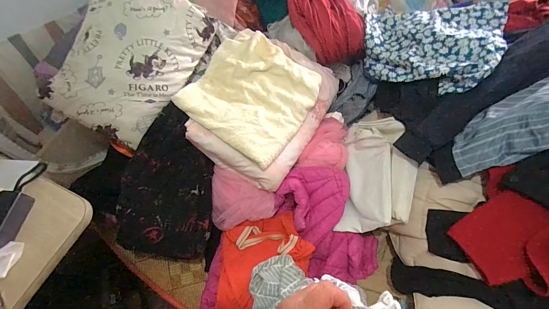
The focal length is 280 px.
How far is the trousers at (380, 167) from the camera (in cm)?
79.7
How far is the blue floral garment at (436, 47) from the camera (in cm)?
83.2
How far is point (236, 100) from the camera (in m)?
0.79
